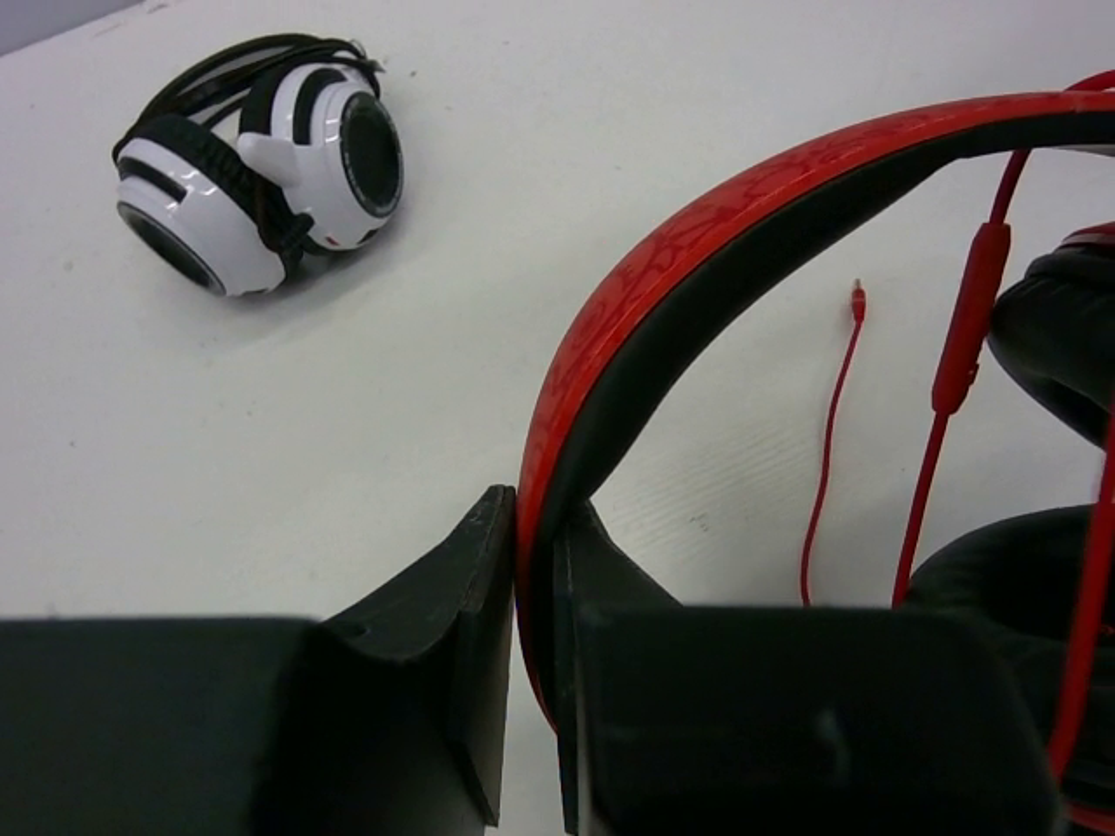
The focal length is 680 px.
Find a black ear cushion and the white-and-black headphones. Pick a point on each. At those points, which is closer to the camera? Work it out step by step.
Black ear cushion: pixel (1051, 340), depth ≈ 13.1 cm
White-and-black headphones: pixel (307, 182), depth ≈ 34.1 cm
Comparison: 13.1 < 34.1
Closer: black ear cushion
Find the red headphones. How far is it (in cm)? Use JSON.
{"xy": [706, 265], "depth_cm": 10.5}
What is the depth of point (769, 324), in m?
0.370
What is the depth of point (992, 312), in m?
0.144
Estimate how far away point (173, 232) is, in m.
0.332
